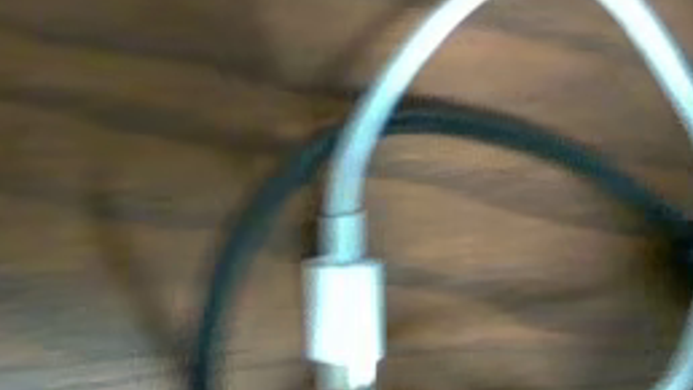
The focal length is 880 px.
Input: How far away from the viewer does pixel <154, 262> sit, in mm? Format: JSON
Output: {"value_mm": 133}
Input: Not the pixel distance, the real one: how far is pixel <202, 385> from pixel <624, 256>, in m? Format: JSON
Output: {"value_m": 0.089}
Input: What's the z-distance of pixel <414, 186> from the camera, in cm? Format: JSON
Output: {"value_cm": 15.5}
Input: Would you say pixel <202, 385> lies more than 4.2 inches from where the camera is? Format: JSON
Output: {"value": true}
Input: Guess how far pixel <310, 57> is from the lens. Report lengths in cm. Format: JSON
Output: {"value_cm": 14.4}
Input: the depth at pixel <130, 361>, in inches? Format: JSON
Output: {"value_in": 5.2}
